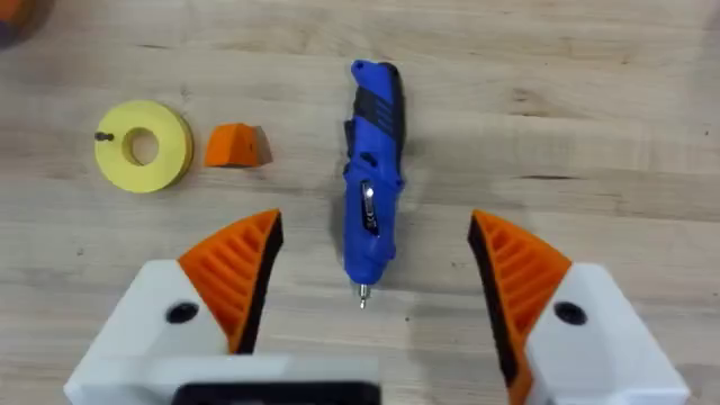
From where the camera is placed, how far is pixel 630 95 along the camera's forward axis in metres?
0.408

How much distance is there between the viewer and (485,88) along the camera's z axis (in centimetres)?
40.9

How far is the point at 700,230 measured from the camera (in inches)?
16.26

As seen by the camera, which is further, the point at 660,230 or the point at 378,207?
the point at 660,230

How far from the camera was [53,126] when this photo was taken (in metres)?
0.415

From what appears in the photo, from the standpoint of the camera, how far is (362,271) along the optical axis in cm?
37.7

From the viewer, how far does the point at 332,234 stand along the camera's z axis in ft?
1.368

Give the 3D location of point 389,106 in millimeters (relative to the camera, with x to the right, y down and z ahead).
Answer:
(23, -82, 374)

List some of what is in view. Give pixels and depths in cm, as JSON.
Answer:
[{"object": "screwdriver", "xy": [374, 185], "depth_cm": 37.2}, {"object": "yellow roll", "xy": [143, 146], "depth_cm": 41.2}]

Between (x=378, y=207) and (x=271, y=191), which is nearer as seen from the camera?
(x=378, y=207)

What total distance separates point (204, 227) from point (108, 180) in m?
0.108

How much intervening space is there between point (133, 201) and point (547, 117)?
0.426 metres

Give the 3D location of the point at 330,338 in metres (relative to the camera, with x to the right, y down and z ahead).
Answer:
(-0.035, 0.145, 0.422)

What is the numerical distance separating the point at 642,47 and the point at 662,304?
0.849 ft

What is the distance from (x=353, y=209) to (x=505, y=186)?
0.158m

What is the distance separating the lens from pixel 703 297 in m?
0.416

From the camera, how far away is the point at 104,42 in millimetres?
411
